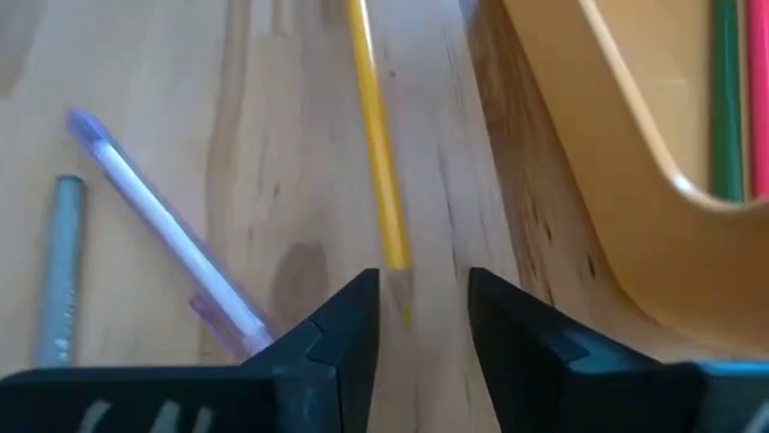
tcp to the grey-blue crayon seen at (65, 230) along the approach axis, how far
Close to 20 mm.

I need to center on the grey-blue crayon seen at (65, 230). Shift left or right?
Left, I think.

